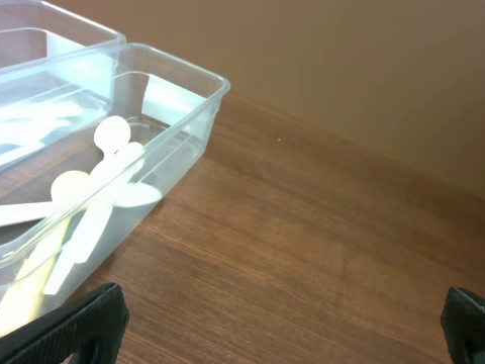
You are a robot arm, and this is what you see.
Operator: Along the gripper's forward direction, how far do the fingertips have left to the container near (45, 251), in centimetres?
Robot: 9.1
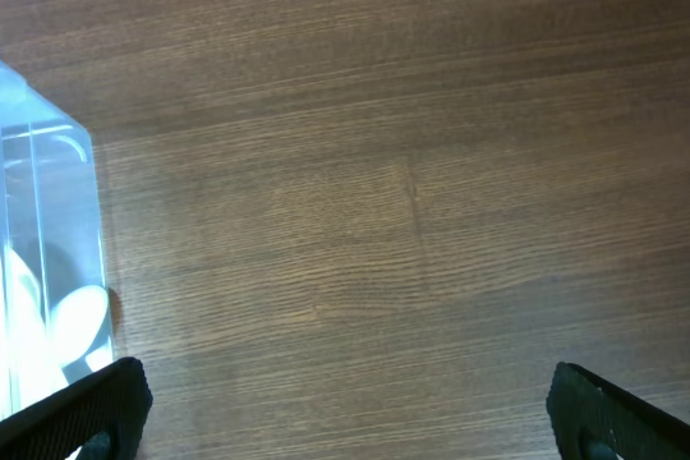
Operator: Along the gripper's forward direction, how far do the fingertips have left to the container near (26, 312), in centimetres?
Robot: 12.7
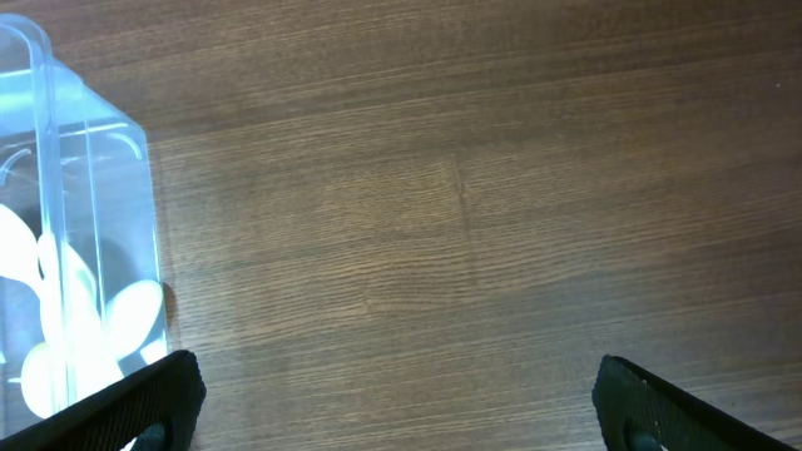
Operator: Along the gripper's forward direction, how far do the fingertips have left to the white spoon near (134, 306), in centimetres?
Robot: 13.7
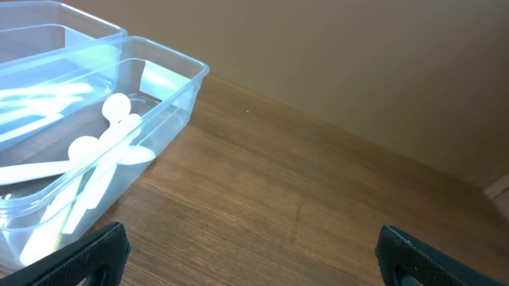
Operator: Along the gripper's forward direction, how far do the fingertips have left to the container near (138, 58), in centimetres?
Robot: 35.1
